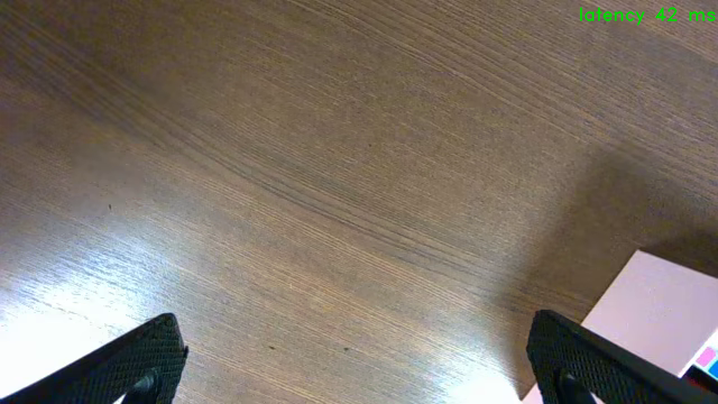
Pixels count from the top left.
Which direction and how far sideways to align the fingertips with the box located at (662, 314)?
The horizontal offset in the image from the tool tip to the box located at (662, 314) is 0.233 metres to the right.
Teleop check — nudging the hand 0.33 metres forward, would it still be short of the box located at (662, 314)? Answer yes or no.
No
